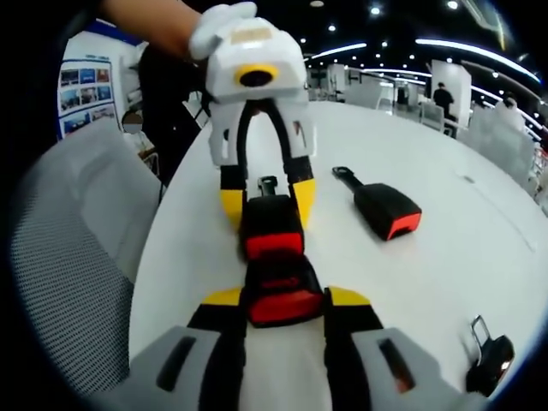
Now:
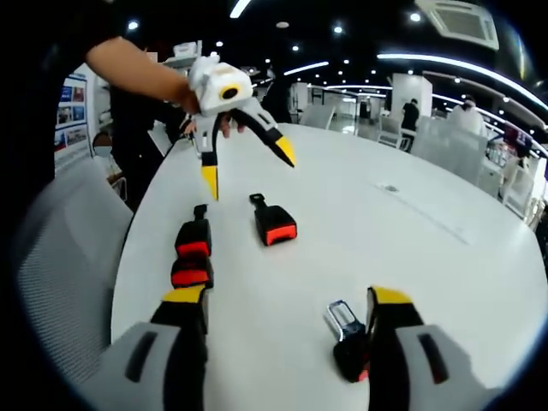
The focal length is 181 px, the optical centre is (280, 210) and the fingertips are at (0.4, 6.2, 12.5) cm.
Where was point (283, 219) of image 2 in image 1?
[405, 204]
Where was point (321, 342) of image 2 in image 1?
[457, 365]
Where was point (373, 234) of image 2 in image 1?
[476, 230]
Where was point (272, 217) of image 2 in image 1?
[390, 199]
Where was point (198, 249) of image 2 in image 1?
[288, 246]
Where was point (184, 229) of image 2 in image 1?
[252, 210]
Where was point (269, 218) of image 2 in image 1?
[388, 201]
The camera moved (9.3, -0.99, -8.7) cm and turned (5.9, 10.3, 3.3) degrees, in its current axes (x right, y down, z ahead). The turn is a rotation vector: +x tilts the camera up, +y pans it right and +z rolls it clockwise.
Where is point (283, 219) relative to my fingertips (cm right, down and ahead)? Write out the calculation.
Match in image 1: (405, 204)
Lens distortion: too large to triangulate
Estimated depth: about 25.5 cm
Right of the camera = (x - centre x) * depth / focal length = (283 - 280) * 25.5 / 181 = 0.4 cm
Down from the camera = (y - centre y) * depth / focal length = (219 - 210) * 25.5 / 181 = 1.3 cm
Offset = (right, down, depth) - fingertips = (0.4, 1.3, 25.5) - (0.4, 6.2, 12.5) = (0.0, -4.9, 13.0) cm
Between the fingers? no
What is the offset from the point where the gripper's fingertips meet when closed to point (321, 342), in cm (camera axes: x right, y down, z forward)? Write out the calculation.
Match in image 1: (457, 365)
Lens distortion: too large to triangulate
Estimated depth: about 13.5 cm
Right of the camera: about 3.9 cm
Down from the camera: about 12.5 cm
Offset = (right, down, depth) - fingertips = (3.9, 12.5, 13.5) - (0.4, 6.2, 12.5) = (3.5, 6.3, 1.0) cm
Between the fingers? no
